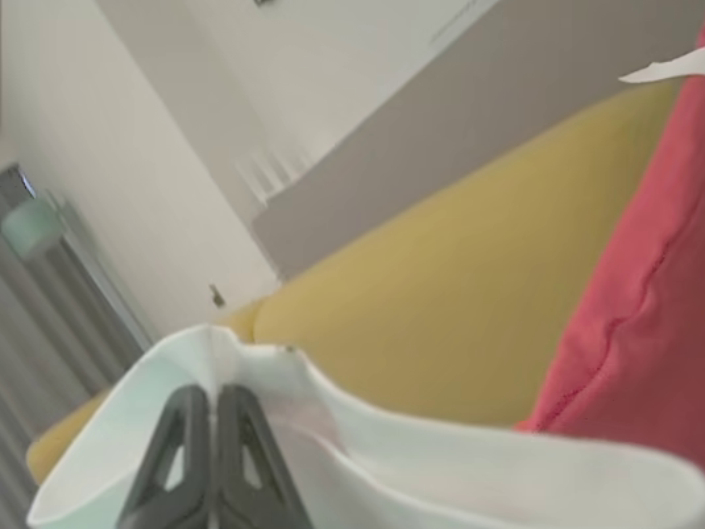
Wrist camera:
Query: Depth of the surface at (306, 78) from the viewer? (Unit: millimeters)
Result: Approximately 1909 millimeters.
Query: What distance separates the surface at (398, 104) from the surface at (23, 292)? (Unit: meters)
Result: Approximately 2.768 meters.
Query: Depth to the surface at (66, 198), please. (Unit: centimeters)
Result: Approximately 314.6 centimeters.
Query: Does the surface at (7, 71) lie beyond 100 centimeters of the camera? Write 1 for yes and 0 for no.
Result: 1
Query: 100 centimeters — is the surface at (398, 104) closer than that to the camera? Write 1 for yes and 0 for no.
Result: 0
